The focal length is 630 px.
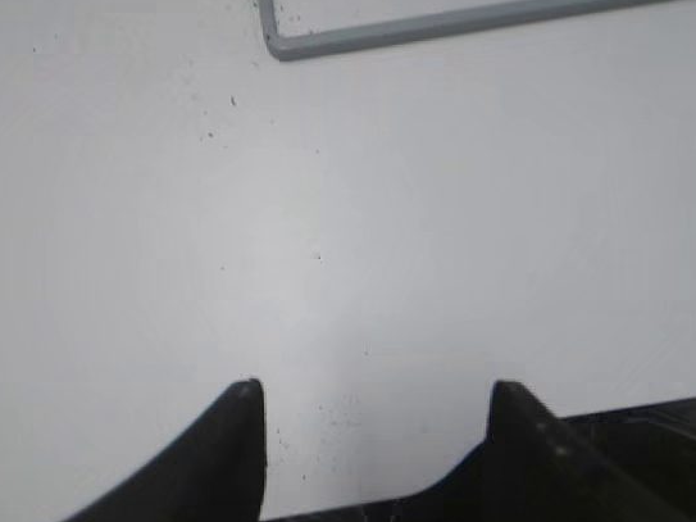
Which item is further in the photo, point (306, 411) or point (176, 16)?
point (176, 16)

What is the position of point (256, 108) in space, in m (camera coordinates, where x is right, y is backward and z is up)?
(-0.049, -0.345, 0.083)

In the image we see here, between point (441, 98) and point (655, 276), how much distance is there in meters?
0.144

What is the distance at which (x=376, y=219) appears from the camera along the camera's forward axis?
1.081ft

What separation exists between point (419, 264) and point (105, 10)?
0.743ft

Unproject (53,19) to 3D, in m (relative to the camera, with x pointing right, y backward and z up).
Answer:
(-0.165, -0.361, 0.135)

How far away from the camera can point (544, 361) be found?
311mm

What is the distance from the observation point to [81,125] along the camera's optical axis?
348mm

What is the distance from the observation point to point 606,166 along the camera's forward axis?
0.328m

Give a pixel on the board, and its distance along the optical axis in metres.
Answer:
[286,45], 0.342 metres

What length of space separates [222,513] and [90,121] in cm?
30.6

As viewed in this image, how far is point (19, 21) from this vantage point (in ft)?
1.186

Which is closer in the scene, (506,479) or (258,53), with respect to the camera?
(506,479)

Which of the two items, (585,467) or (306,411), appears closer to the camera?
(585,467)

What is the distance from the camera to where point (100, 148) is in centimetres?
34.5

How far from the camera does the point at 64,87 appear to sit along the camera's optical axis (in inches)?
13.89

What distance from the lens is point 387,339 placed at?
12.49 inches

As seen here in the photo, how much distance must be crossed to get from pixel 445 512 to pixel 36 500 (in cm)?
19.8
